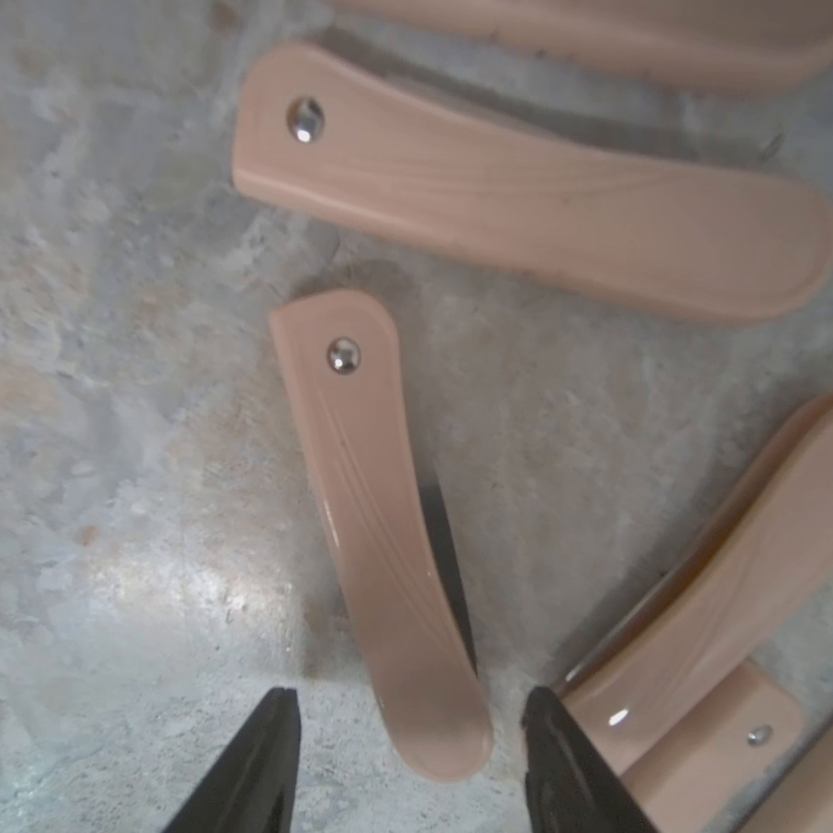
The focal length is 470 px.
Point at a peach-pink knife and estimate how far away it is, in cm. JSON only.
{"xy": [373, 504], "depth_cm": 8.9}
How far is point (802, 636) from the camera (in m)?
0.108
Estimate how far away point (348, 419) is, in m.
0.086
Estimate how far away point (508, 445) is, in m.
0.095
